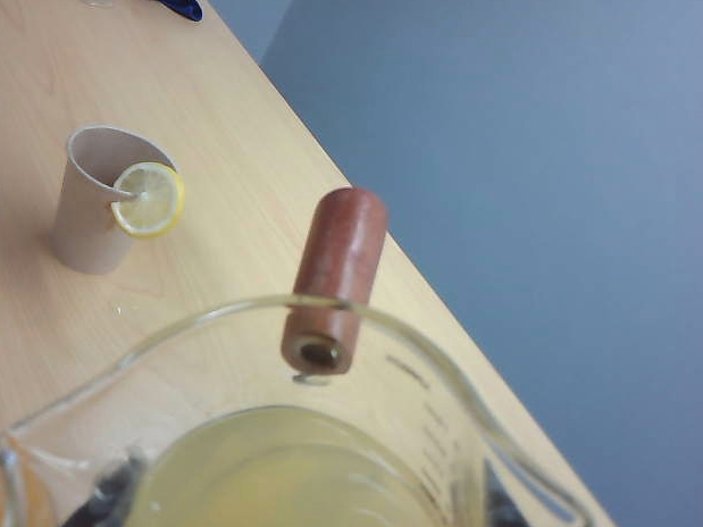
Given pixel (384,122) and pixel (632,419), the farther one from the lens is pixel (384,122).
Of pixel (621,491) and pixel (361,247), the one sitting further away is pixel (621,491).
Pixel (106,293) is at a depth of 39.5cm.
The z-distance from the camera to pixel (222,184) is 58.1cm.
